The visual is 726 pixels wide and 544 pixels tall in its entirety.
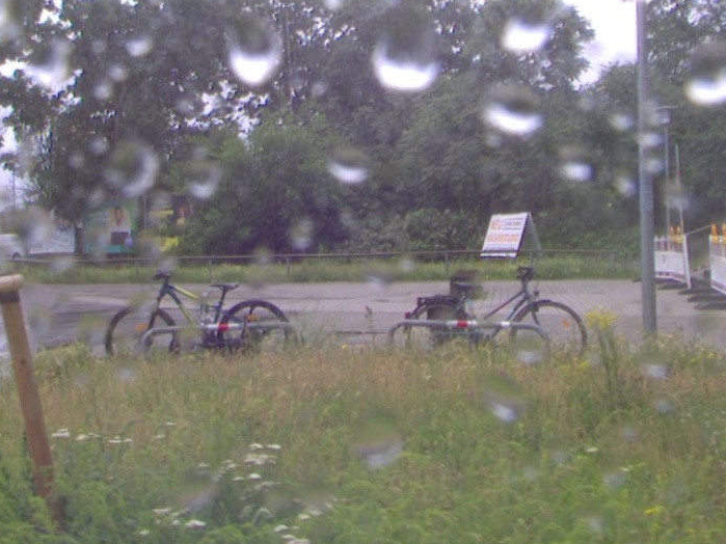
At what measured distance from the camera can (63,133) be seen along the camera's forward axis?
4669 centimetres

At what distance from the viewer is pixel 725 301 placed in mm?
18051

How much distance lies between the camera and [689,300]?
742 inches

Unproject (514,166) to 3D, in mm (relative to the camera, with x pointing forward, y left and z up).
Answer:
(41462, -6042, 4074)

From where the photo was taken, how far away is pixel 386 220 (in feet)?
142

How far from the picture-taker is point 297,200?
133 feet

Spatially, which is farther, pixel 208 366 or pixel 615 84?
pixel 615 84

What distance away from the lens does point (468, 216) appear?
4251cm

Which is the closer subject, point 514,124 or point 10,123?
point 514,124

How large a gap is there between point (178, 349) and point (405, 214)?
34307 mm

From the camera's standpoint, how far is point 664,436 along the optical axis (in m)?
5.82

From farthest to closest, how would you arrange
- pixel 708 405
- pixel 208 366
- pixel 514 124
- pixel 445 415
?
pixel 514 124 → pixel 208 366 → pixel 445 415 → pixel 708 405

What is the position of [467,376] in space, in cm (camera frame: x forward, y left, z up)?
(703, -71, -69)

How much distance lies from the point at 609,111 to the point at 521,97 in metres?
3.74

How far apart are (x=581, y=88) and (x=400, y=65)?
9531 mm

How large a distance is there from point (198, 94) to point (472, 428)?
44.7m

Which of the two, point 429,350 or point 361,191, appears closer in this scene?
point 429,350

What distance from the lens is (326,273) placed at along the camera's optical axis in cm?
3168

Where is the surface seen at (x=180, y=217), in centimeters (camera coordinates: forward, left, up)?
(4696, 855, 242)

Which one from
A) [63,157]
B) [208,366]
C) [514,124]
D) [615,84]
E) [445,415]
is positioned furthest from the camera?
[63,157]

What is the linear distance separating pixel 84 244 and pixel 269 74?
67.0 feet

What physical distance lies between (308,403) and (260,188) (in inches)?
1367

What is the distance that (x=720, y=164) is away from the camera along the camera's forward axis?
4060 centimetres
